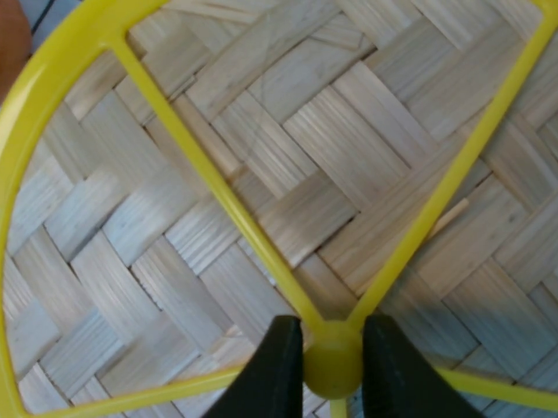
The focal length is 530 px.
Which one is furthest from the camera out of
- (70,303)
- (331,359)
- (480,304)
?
(70,303)

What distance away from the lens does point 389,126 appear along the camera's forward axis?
14.1 cm

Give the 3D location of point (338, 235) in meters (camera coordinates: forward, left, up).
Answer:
(0.143, -0.016, -0.007)

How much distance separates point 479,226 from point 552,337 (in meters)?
0.034

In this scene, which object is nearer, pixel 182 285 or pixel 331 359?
pixel 331 359

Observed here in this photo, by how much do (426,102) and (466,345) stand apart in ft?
0.216

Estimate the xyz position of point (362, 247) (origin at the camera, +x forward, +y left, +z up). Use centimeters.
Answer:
(14.1, -2.3, -1.0)

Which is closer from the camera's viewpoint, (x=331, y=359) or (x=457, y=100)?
(x=331, y=359)

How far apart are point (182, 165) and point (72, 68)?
46 millimetres

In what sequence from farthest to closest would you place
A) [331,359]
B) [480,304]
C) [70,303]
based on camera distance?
[70,303] > [480,304] > [331,359]

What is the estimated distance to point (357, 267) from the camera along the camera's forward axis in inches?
5.55

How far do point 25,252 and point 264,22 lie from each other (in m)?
0.099

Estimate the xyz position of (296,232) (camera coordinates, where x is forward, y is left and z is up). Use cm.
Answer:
(14.5, -0.5, -0.6)

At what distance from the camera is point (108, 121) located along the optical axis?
15.9 centimetres

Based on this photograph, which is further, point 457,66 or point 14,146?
point 14,146

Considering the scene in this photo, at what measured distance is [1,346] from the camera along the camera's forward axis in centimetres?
16.9

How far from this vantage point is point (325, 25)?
5.76 inches

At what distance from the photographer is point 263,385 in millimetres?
85

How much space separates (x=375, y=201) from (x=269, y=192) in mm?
30

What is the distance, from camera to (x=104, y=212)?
0.159 meters

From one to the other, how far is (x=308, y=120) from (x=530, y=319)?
79mm

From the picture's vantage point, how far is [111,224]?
0.158 meters

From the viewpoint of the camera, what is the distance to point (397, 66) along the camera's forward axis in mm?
142
